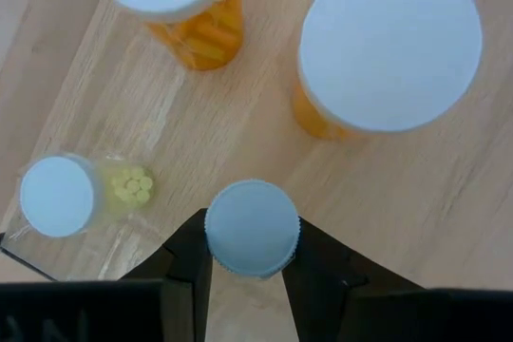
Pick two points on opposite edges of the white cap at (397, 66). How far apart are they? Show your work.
Actual size ≈ 4.4 cm
Edges: (299, 66), (477, 66)
Apparent size = 477 - 299 = 178 px
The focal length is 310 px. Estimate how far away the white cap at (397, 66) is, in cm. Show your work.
Depth = focal length × actual size / apparent size = 310 × 4.4 / 178 = 7.7 cm
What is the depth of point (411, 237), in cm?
14.2
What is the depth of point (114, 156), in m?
0.16
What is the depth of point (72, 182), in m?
0.10
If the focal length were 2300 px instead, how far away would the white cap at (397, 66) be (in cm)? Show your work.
Depth = focal length × actual size / apparent size = 2300 × 4.4 / 178 = 56.9 cm
